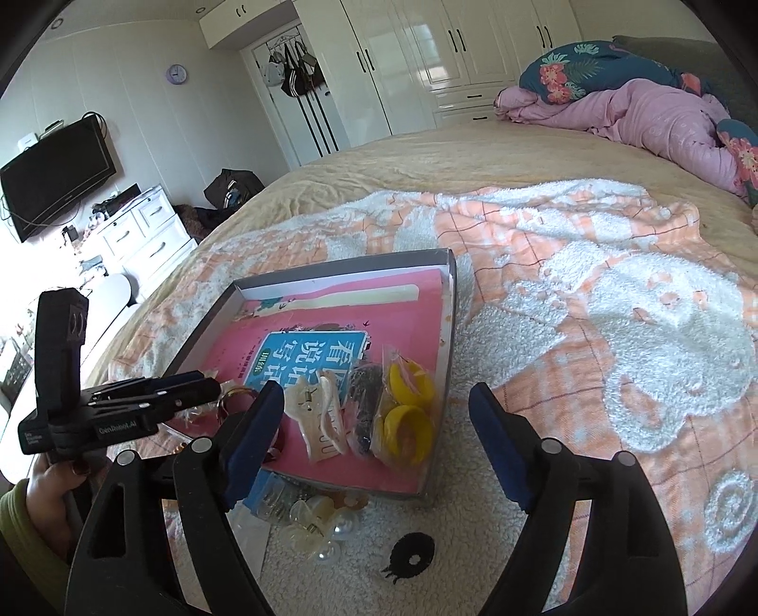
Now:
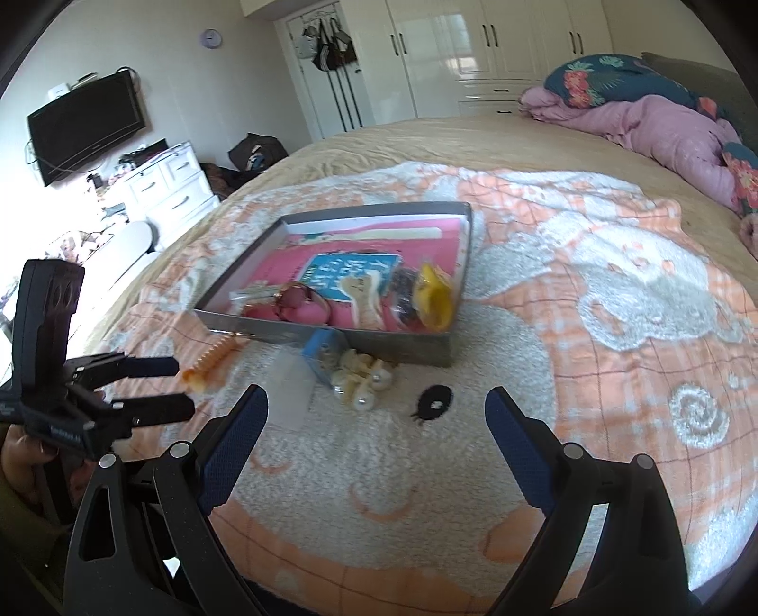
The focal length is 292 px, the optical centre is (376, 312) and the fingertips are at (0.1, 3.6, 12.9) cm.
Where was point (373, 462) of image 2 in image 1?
out of view
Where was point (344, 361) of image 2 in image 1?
[294, 514]
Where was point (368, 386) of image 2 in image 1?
[327, 541]
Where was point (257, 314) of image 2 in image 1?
[206, 421]
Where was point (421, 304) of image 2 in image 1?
[385, 441]
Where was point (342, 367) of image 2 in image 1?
[293, 522]
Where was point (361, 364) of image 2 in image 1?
[315, 519]
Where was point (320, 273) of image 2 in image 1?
[272, 362]
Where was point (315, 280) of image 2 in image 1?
[268, 373]
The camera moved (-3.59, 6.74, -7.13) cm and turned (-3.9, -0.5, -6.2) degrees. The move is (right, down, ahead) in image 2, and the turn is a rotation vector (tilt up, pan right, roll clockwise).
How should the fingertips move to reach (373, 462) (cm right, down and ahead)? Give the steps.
Match in image 1: out of view, so can't triangulate
Depth by eye ≈ 17.2 cm
Right of the camera ≈ -0.2 cm
Down from the camera ≈ 9.8 cm
From the fingertips = (right, down, depth) - fingertips = (-0.2, 9.8, 17.2) - (0.1, 3.6, 12.9) = (-0.3, 6.2, 4.3) cm
Between the fingers? no
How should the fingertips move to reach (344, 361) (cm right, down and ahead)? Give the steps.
Match in image 1: (294, 514)
Lens distortion: too large to triangulate
Depth by eye ≈ 21.7 cm
Right of the camera = (x - centre x) * depth / focal length = (344 - 376) * 21.7 / 292 = -2.4 cm
Down from the camera = (y - centre y) * depth / focal length = (361 - 312) * 21.7 / 292 = 3.6 cm
From the fingertips = (right, down, depth) - fingertips = (-2.4, 3.6, 21.7) - (0.1, 3.6, 12.9) = (-2.5, 0.0, 8.8) cm
Between the fingers? no
